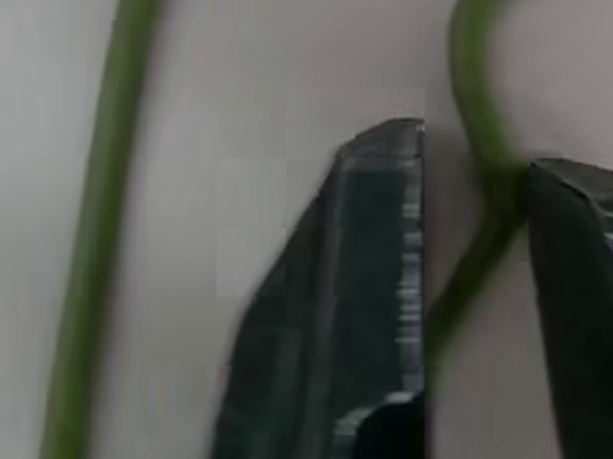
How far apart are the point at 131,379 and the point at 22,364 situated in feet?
0.041

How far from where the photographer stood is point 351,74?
10.6cm

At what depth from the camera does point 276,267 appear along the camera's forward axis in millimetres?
72

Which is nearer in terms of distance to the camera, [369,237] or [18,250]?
[369,237]

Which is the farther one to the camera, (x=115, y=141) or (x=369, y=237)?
(x=115, y=141)

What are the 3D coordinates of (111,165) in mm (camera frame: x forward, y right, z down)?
(107, -23, -8)

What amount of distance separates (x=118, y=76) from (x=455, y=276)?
0.157 feet

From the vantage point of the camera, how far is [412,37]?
10.5cm

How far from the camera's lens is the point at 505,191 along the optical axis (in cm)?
10.4

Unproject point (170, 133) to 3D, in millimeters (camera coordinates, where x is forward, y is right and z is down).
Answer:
(107, -17, -12)

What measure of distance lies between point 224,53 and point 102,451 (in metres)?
0.049

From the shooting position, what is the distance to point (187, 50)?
0.351 ft

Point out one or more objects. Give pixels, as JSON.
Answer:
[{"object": "thin wire", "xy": [141, 37]}]

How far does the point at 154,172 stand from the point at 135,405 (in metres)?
0.028

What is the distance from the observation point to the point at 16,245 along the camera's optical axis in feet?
0.353

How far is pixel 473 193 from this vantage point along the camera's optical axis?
0.105 m

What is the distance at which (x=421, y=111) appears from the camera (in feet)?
0.345
